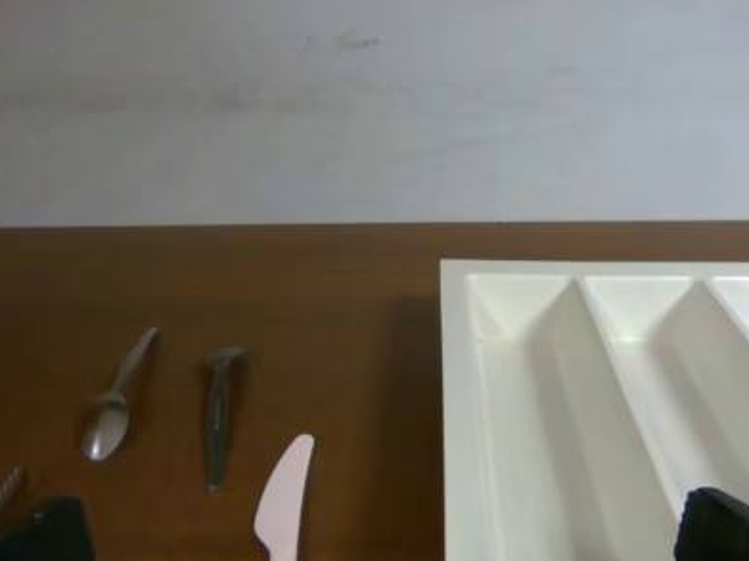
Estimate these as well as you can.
Prompt: If this photo were rotated a quarter turn clockwise, which part would the shiny metal spoon at (108, 429) end up in, top or bottom?
Response: Top

Prompt: Measuring the shiny metal spoon at (108, 429)'s sideways offset from the gripper along the camera's right-to-left axis, is it negative or positive?
Response: Positive

Prompt: Should someone push the white knife at (278, 517) leftward, as the camera sees it, to bring it within the gripper's reach?
Response: No

Prompt: If the photo is revealed on screen with an upward wipe, which of the shiny metal spoon at (108, 429) or the white knife at (278, 517) shows up first?
Response: The white knife

